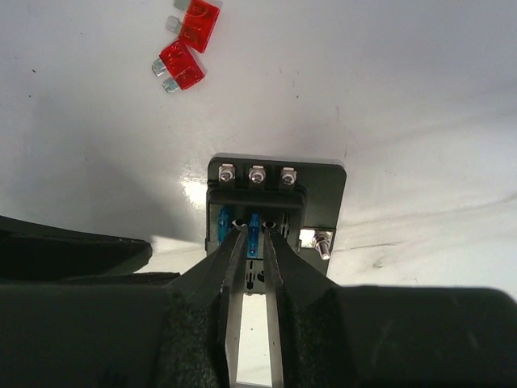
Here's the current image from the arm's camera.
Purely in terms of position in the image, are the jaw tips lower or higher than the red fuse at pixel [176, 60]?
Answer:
Lower
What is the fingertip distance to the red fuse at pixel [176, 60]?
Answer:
Around 8.5 centimetres
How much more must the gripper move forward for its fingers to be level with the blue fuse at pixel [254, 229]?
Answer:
Around 0.5 centimetres
